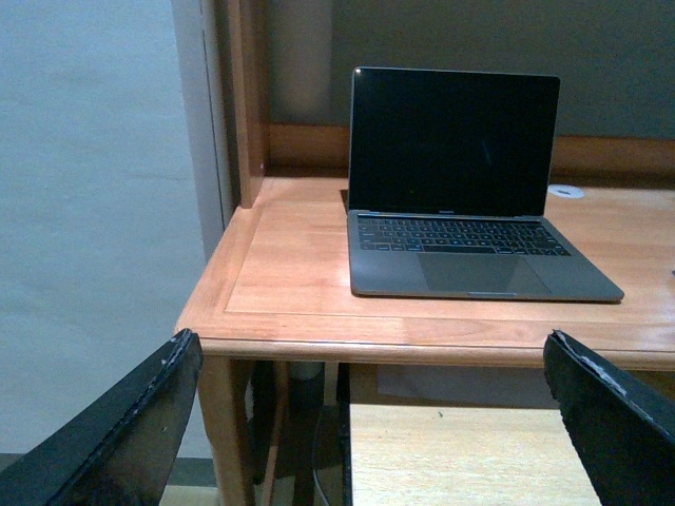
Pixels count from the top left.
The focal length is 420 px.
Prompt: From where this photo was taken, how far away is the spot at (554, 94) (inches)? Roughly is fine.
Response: Around 23 inches.

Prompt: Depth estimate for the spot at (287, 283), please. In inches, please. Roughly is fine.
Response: 18 inches.

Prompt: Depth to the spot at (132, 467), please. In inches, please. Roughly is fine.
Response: Estimated at 3 inches.

